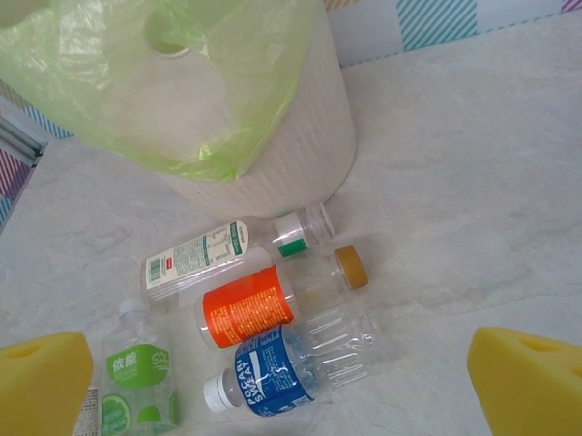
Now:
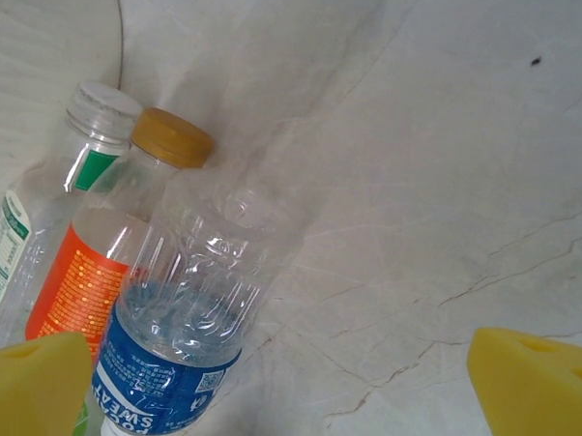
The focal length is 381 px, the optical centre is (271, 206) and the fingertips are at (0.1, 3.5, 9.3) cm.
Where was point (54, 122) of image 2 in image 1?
[285, 203]
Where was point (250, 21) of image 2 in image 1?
[423, 241]
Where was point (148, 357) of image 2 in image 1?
[289, 367]
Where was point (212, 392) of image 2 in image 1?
[294, 407]
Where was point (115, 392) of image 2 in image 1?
[257, 372]
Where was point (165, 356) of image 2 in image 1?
[297, 373]
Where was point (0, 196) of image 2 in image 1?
[229, 218]
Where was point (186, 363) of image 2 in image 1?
[302, 384]
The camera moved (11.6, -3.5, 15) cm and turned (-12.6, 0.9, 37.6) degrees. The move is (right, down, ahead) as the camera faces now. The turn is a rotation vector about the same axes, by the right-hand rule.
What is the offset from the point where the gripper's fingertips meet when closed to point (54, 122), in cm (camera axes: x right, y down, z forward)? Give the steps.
In image 1: (285, 203)
Lens distortion: small
With the camera's turn undone = (285, 203) rotated by (12.6, -0.9, -37.6) degrees = (248, 117)
Disparity in x = 248 - 54 = 194 px
Pixels from centre = 248 - 271 = -23 px
Depth = (focal length × move right - pixels from centre × move ahead) / disparity = (381 × 11.6 - (-23) × 15) / 194 = (4419.6 - (-345)) / 194 = 4764.6 / 194 = 24.6 cm
Right of the camera ≈ -14.2 cm
Down from the camera ≈ -5.5 cm
Offset = (right, down, depth) - fingertips = (-14.2, -5.5, 24.6) - (0.1, 3.5, 9.3) = (-14.3, -9.0, 15.3) cm
Between the fingers? no
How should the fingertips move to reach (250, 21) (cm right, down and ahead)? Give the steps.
In image 1: (423, 241)
Lens distortion: small
With the camera's turn undone = (423, 241) rotated by (12.6, -0.9, -37.6) degrees = (384, 62)
Disparity in x = 384 - 250 = 134 px
Pixels from centre = 384 - 271 = 113 px
Depth = (focal length × move right - pixels from centre × move ahead) / disparity = (381 × 11.6 - 113 × 15) / 134 = (4419.6 - 1695) / 134 = 2724.6 / 134 = 20.3 cm
Right of the camera = (x - centre x) × depth / focal length = (250 - 271) × 20.3 / 381 = -1.1 cm
Down from the camera = (y - centre y) × depth / focal length = (21 - 206) × 20.3 / 381 = -9.9 cm
Offset = (right, down, depth) - fingertips = (-1.1, -9.9, 20.3) - (0.1, 3.5, 9.3) = (-1.2, -13.4, 11.0) cm
Between the fingers? no
